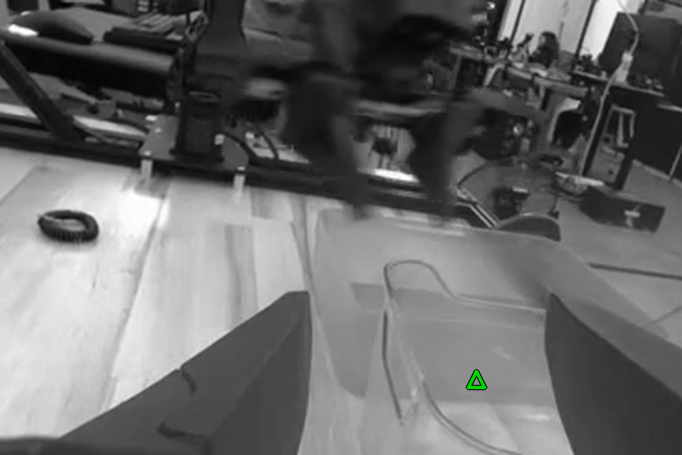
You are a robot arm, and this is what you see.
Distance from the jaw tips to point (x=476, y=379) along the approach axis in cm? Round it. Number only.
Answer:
25
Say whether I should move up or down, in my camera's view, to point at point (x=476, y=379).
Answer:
down
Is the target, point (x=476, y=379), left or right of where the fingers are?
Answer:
right
